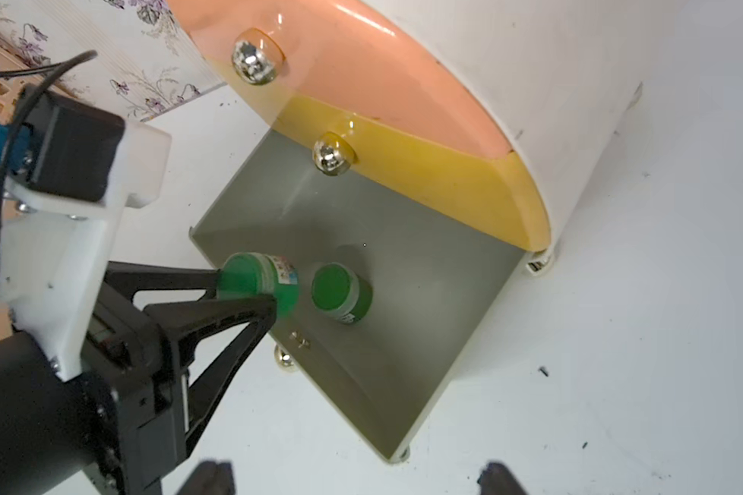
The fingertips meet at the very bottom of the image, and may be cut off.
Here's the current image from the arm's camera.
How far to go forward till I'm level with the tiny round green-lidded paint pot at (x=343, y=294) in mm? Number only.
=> 217
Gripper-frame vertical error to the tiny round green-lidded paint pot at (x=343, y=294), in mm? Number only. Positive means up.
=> -119
